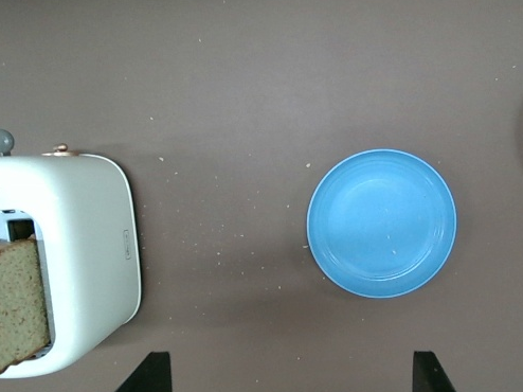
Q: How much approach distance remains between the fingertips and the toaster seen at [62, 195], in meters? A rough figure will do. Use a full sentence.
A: In the pointing direction, the distance still to close between the jaws and the toaster seen at [62, 195] is 0.24 m.
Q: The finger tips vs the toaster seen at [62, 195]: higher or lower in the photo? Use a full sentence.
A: In the photo, the finger tips appear lower than the toaster seen at [62, 195].
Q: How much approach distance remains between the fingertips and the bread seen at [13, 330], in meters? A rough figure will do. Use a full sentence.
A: In the pointing direction, the distance still to close between the jaws and the bread seen at [13, 330] is 0.20 m.
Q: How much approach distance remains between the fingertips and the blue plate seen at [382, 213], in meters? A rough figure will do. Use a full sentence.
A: In the pointing direction, the distance still to close between the jaws and the blue plate seen at [382, 213] is 0.40 m.
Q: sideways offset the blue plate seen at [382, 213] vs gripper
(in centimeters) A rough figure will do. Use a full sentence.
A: The left/right displacement of the blue plate seen at [382, 213] relative to the tool tip is 10 cm right.
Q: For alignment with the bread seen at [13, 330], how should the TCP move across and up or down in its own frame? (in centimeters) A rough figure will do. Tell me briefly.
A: Shift 27 cm left and 7 cm down.
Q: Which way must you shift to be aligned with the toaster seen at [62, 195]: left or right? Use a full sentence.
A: To bring the tool in line with the toaster seen at [62, 195], nudge it left.
